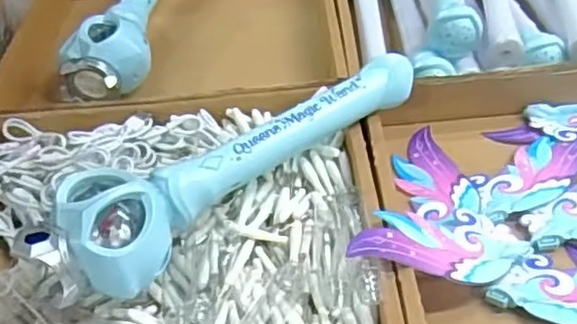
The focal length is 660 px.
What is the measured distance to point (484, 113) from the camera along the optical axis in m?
0.655

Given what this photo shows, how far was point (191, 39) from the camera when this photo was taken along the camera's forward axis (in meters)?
0.834

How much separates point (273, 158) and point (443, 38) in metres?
0.243

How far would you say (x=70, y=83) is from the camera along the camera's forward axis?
0.718m

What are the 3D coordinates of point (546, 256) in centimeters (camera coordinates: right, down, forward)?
(20.7, 7.6, 52.5)

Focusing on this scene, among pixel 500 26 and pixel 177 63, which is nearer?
pixel 500 26

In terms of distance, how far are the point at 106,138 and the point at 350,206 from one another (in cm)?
24.8

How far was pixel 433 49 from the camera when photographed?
678mm

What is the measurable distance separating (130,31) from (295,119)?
0.866 ft

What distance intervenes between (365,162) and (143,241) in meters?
0.202

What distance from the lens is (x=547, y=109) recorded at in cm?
65.4

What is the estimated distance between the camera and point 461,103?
64.9 cm

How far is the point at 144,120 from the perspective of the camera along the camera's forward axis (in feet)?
2.131

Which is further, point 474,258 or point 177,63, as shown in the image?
point 177,63

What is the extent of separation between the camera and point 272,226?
563mm

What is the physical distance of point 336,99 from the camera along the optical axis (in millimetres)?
575

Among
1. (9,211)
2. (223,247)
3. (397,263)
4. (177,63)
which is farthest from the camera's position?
(177,63)

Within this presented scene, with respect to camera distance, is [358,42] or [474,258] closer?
[474,258]

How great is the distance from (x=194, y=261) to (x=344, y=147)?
0.581 feet

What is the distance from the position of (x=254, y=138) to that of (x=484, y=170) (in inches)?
8.62

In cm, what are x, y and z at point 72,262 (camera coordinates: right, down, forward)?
(-15.2, 7.0, 46.0)

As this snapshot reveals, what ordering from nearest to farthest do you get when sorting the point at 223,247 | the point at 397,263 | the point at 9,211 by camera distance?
the point at 397,263
the point at 223,247
the point at 9,211

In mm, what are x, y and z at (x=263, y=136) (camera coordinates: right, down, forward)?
(-21, -21, 543)
